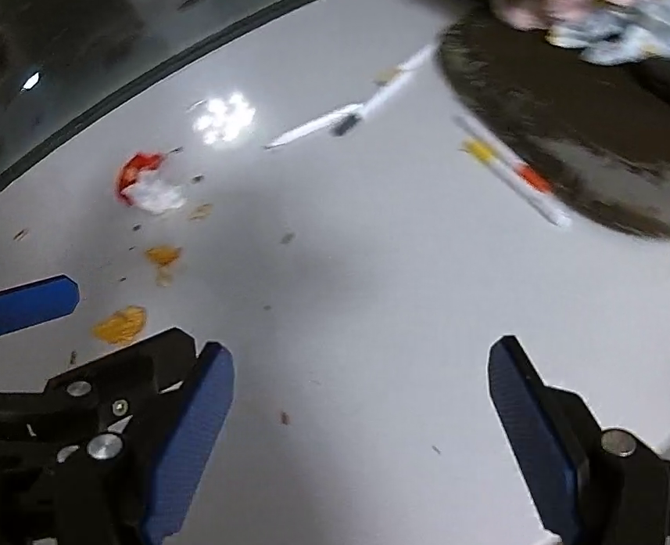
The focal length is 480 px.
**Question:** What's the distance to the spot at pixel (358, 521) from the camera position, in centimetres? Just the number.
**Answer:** 28.9

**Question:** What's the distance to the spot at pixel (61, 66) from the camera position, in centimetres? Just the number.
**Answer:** 61.5

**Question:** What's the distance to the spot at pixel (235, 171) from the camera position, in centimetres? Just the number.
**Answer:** 52.1

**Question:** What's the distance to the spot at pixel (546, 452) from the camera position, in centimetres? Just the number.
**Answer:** 8.0

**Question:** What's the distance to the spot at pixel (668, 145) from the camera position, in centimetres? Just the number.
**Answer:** 32.6

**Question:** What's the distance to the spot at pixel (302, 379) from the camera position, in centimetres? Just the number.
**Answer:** 35.9

